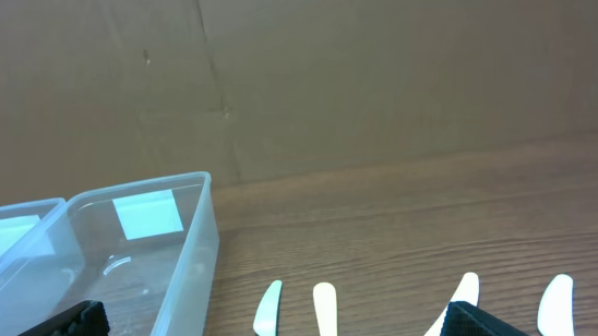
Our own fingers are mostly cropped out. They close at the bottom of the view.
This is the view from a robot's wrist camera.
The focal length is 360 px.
### For the fingers to point straight at the cream knife at (330, 330), how much horizontal and vertical travel is needed? I need it in cm. Round it.
5 cm right, then 17 cm down

### Work out how far the gripper fingertips are from the pale blue-white knife at (268, 330). I need it in cm. Round it.
25 cm

### Find the depth of the cream knife at (330, 330). I need it in cm. Round it.
32 cm

